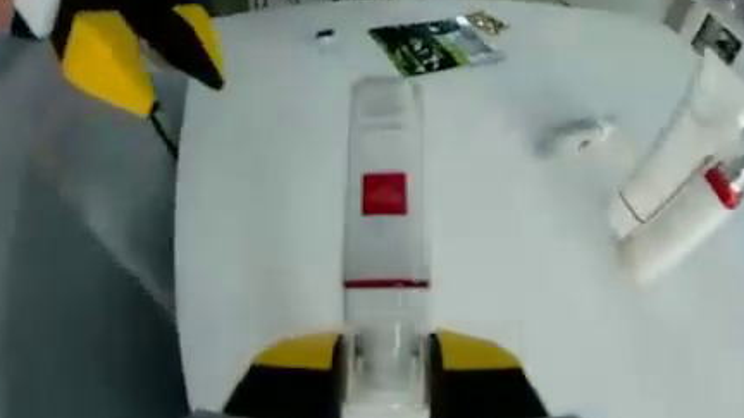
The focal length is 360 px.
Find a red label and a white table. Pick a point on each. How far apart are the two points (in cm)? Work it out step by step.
Red label: pixel (384, 202), depth ≈ 11.7 cm
White table: pixel (498, 286), depth ≈ 25.5 cm
Offset in the image plane ≈ 11.5 cm
Depth offset = 25.5 − 11.7 = 13.8 cm
Total distance = √(offset in the image plane² + depth offset²) = √(11.5² + 13.8²) = 18.0 cm
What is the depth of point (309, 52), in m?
0.419
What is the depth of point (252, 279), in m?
0.239
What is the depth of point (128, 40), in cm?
10.2
